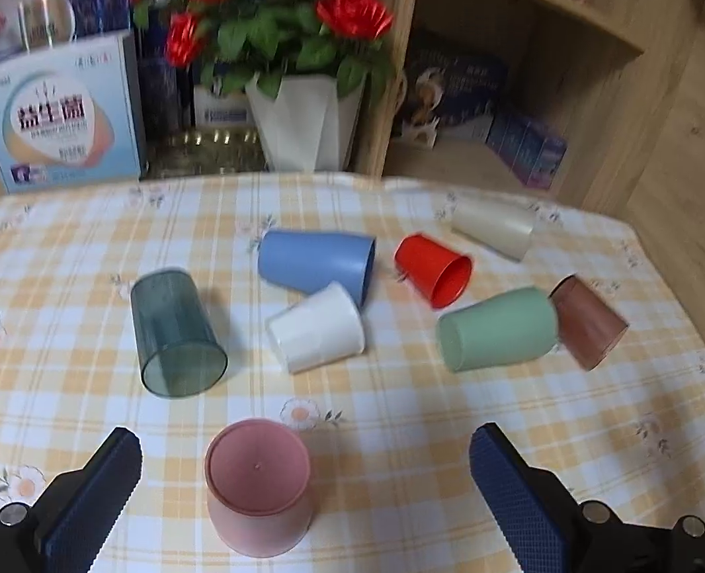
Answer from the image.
### Compute the norm of the vector from the boxed product located at (61, 127) to the spot at pixel (380, 251). In cm, please. Answer "not visible" if you can't see it.
52.1

### Give me the range from the camera to the spot at pixel (172, 548). In cm, please.
22.1

### What is the distance between the camera and the spot at pixel (584, 296) in cm?
40.3

### Locate a pink cup and estimate the distance from the camera (cm). Answer "not visible" if you can't see it.
(258, 494), 17.3 cm

